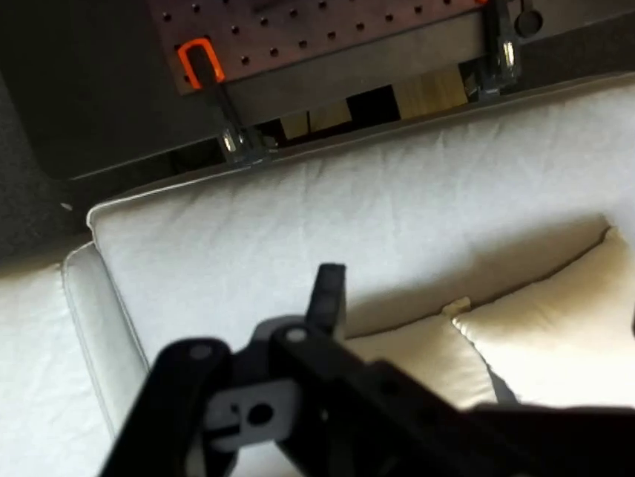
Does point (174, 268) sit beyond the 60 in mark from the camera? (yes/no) No
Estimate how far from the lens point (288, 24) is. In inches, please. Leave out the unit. 23.4
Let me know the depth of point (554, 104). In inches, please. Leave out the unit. 31.3
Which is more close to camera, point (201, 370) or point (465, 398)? point (201, 370)
